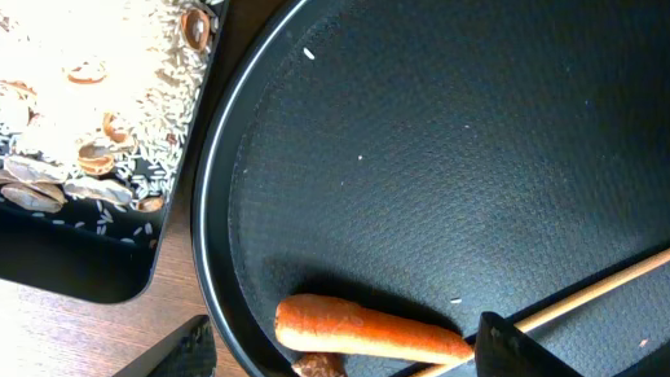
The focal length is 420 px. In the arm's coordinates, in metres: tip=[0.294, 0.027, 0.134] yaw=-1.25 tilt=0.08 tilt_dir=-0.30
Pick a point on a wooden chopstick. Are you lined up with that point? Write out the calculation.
Wooden chopstick: pixel (590, 292)
Spot straight below the gripper: (335, 148)
Gap right in the image ≈ 0.169 m
Gap up in the image ≈ -0.103 m
Image right, in the arm's axes = (cos(yaw), sin(yaw)) = (cos(-1.25), sin(-1.25)) = (0.315, -0.949)
Image up, in the arm's axes = (-sin(yaw), cos(yaw)) = (0.949, 0.315)
Move = gap right * image right + gap up * image up = 0.169 * (0.315, -0.949) + (-0.103) * (0.949, 0.315) = (-0.045, -0.193) m
Goal = tip + move = (0.294, 0.027) + (-0.045, -0.193) = (0.249, -0.166) m
Distance to move = sqrt((-0.045)^2 + (-0.193)^2) = 0.198 m
Lined up (within 0.02 m)? 0.198 >= 0.02, so no
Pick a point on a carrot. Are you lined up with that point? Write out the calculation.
Carrot: pixel (324, 323)
Spot straight below the gripper: (335, 148)
Gap right in the image ≈ -0.007 m
Gap up in the image ≈ -0.099 m
Image right, in the arm's axes = (cos(yaw), sin(yaw)) = (cos(-1.25), sin(-1.25)) = (0.315, -0.949)
Image up, in the arm's axes = (-sin(yaw), cos(yaw)) = (0.949, 0.315)
Move = gap right * image right + gap up * image up = -0.007 * (0.315, -0.949) + (-0.099) * (0.949, 0.315) = (-0.096, -0.025) m
Goal = tip + move = (0.294, 0.027) + (-0.096, -0.025) = (0.198, 0.002) m
Distance to move = sqrt((-0.096)^2 + (-0.025)^2) = 0.099 m
Lined up (within 0.02 m)? 0.099 >= 0.02, so no
